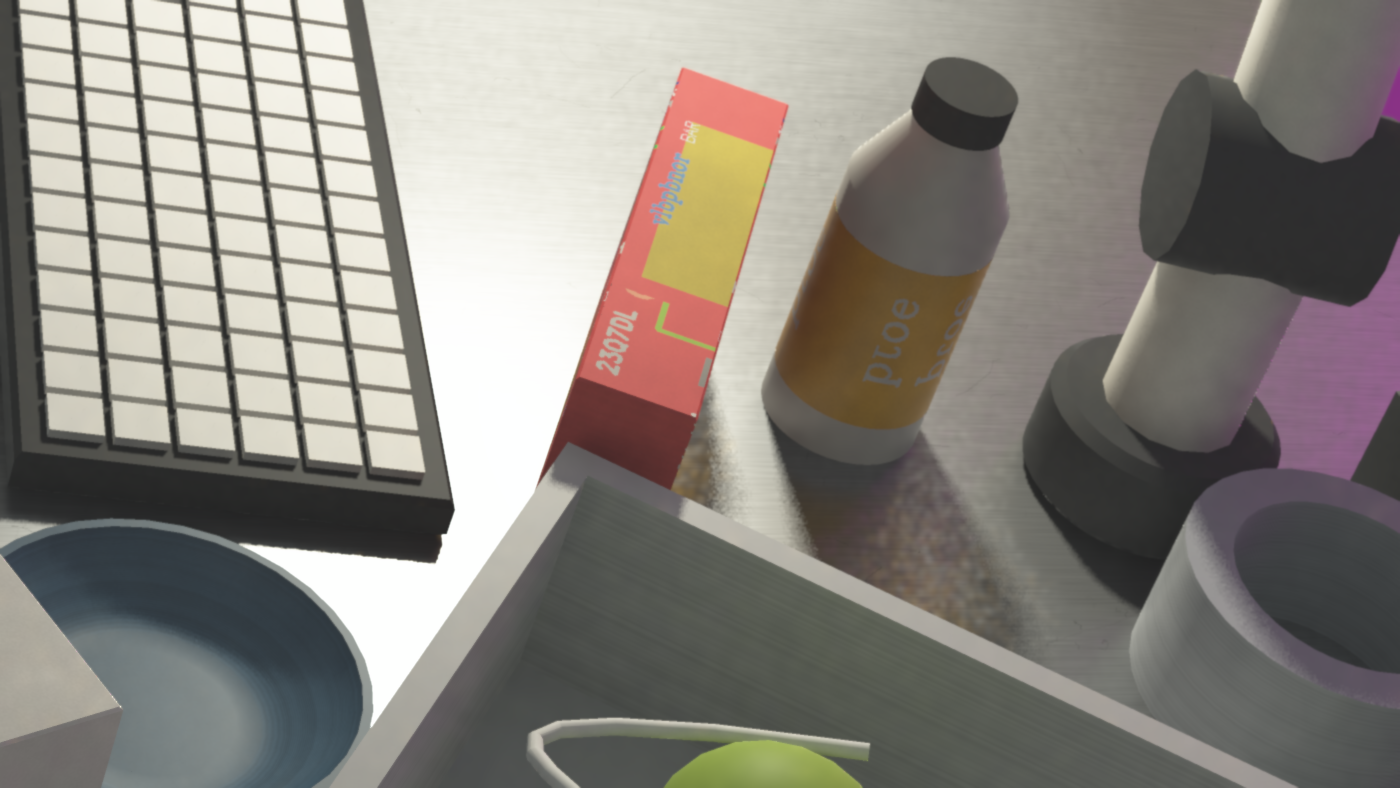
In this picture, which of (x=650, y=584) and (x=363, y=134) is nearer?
(x=650, y=584)

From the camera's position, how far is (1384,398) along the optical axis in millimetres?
1388

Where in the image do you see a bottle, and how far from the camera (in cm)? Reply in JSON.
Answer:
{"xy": [895, 271], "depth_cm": 122.3}

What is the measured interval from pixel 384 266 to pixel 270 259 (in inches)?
1.41

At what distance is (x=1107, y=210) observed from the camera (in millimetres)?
1429

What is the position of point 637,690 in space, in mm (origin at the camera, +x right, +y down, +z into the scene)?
(-18, 84, 1135)

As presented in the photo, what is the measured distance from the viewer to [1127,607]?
4.113ft

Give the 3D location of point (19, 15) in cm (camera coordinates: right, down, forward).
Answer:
(-22.1, -12.3, 129.9)

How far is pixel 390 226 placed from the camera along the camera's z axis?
127.0 centimetres

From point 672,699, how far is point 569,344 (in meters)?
0.18

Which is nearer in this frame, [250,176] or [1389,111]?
[250,176]

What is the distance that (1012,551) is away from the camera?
1.26 meters

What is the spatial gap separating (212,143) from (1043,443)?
11.08 inches

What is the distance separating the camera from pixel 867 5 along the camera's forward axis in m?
1.49

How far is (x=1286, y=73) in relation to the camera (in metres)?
1.20

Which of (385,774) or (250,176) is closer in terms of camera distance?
(385,774)

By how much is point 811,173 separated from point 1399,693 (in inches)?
12.43

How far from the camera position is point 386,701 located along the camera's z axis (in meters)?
1.12
